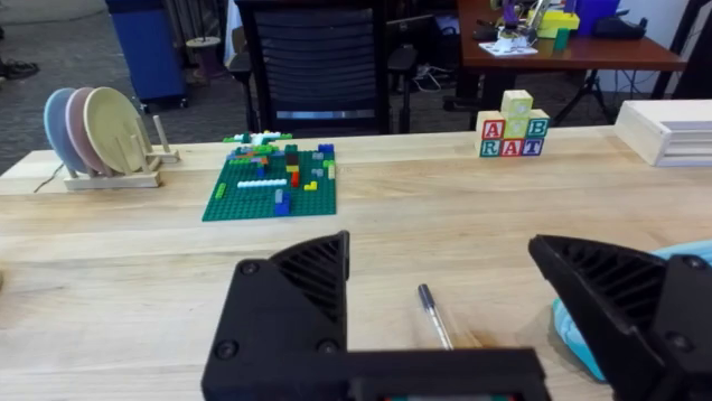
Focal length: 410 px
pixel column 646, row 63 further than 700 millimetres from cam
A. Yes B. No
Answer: A
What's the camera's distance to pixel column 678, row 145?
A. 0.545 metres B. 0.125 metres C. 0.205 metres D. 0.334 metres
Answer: A
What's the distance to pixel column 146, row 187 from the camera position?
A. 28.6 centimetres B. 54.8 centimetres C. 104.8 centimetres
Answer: B
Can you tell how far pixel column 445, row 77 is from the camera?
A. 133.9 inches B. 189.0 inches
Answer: A
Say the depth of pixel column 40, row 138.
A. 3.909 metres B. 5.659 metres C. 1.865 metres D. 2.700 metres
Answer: D
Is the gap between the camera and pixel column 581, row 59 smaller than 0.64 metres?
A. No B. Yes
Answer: A
